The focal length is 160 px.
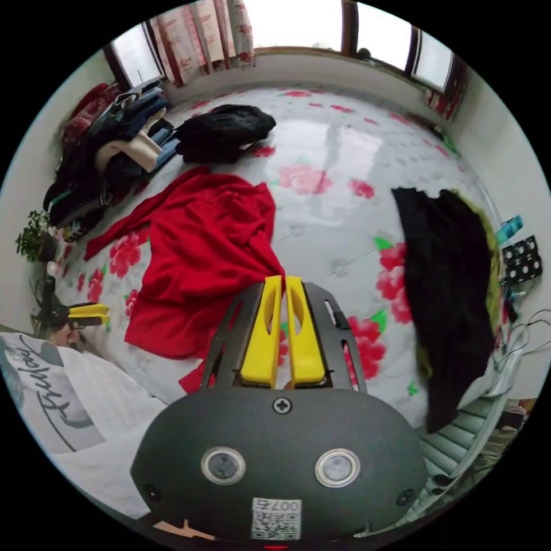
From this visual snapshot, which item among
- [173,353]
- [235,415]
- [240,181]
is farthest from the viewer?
[240,181]

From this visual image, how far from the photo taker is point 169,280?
11.23 inches

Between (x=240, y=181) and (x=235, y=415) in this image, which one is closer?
(x=235, y=415)

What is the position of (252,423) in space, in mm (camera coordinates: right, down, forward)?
(-7, 44, 39)

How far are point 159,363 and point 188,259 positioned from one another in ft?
0.738

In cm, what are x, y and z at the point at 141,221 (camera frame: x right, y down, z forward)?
(-38.5, -17.3, 34.8)

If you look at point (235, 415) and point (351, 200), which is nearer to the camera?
point (235, 415)

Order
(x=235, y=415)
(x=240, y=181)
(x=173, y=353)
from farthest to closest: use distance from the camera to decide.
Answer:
(x=240, y=181), (x=173, y=353), (x=235, y=415)

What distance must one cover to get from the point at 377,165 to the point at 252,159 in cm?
39.6

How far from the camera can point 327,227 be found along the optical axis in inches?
12.61

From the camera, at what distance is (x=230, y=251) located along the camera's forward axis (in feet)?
0.969

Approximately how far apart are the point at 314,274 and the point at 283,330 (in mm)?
116

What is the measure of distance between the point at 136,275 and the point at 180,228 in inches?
6.56

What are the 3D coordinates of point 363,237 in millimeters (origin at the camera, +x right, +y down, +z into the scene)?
(188, -96, 312)

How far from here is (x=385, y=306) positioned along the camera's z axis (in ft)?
0.901

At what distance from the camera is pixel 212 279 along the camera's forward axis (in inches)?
11.34

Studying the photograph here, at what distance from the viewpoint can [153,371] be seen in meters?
0.251

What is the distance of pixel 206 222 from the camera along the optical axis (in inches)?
12.56

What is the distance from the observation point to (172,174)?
1.339 ft

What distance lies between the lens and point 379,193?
345mm

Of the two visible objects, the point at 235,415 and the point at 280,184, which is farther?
the point at 280,184

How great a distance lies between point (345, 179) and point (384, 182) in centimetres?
13.3

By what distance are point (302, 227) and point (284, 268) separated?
0.100 metres
